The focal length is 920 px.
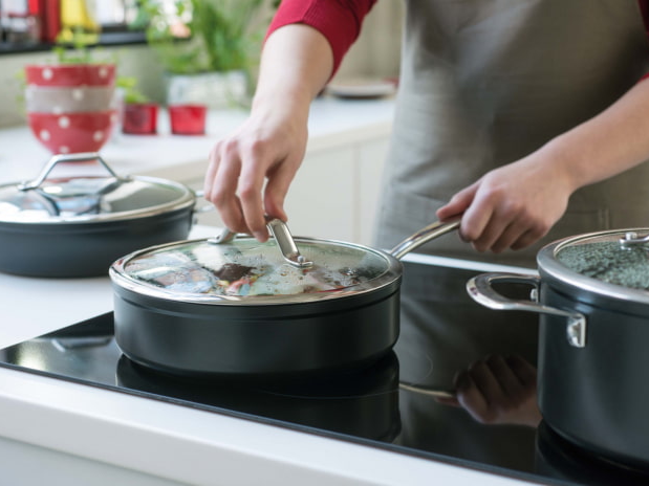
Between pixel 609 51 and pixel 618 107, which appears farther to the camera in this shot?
pixel 609 51

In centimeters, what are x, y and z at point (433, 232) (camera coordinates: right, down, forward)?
(10, -1, 87)

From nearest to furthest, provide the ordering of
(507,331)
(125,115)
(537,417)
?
1. (537,417)
2. (507,331)
3. (125,115)

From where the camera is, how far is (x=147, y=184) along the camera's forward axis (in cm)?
114

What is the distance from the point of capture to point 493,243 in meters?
0.96

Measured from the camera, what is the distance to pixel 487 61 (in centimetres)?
142

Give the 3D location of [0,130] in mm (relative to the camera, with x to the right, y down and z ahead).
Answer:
(-866, -301, 2465)

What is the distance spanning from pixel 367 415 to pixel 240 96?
228 centimetres

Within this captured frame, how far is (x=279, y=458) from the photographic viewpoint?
1.98ft

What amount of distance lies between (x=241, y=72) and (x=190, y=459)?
2336 mm

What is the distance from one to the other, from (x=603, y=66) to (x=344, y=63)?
91.4 inches

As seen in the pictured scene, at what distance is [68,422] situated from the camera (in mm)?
690

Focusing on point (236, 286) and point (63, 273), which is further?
point (63, 273)

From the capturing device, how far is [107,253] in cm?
106

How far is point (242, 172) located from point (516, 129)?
0.67 m

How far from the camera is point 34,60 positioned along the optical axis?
102 inches

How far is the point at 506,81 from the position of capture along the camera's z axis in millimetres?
1409

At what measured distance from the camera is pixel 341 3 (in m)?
1.27

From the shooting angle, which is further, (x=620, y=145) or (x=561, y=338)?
(x=620, y=145)

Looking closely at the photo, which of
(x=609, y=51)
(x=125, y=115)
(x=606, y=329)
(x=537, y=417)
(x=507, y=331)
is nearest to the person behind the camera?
(x=606, y=329)

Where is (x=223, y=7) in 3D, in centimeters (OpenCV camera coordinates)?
(-32, -75, 291)

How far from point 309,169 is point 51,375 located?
5.51 feet

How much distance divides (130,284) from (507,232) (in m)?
0.41
